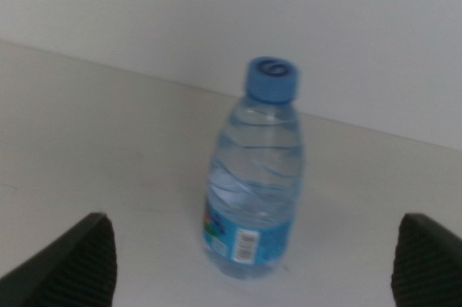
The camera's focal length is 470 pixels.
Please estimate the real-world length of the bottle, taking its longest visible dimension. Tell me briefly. About 139 mm, I think.
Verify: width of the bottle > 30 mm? yes
